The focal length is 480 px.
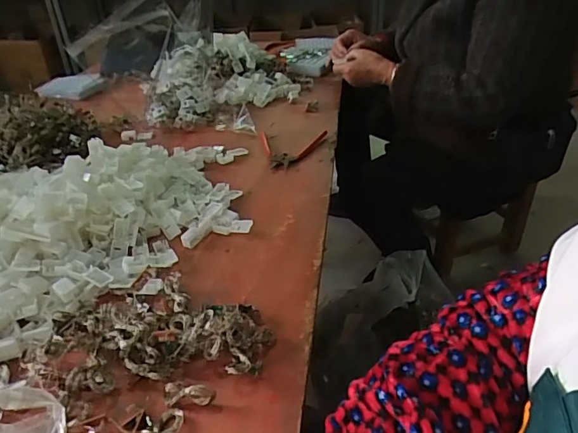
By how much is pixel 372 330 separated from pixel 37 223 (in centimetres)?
58.1

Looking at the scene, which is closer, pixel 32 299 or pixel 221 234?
pixel 32 299

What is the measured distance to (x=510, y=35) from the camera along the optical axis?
2.785 ft

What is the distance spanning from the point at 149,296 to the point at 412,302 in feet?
2.08

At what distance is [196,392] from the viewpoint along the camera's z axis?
1.312 feet

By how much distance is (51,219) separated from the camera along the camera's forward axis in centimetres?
56.3

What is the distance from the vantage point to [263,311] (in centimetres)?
49.4

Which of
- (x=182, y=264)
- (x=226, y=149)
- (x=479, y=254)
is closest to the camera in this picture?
(x=182, y=264)

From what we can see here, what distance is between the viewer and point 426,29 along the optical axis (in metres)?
0.98

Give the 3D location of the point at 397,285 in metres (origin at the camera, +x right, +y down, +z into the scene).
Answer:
(0.212, 0.134, 0.927)

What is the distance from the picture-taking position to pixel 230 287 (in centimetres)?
52.8

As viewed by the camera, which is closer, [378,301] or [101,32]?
[101,32]

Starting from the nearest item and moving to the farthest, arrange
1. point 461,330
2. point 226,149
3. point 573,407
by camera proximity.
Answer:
point 573,407 < point 461,330 < point 226,149

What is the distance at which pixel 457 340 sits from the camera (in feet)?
1.08

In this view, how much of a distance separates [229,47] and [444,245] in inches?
30.60

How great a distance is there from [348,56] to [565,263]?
860 mm

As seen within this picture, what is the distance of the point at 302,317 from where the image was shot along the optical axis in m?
0.48

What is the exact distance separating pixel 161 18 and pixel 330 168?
339mm

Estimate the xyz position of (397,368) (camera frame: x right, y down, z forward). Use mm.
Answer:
(71, 100, 312)

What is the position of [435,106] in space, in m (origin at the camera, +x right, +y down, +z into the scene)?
(0.287, -0.217, 0.935)

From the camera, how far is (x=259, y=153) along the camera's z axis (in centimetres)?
81.9

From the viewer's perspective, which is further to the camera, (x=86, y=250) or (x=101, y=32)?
(x=101, y=32)

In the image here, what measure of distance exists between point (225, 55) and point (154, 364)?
2.518ft
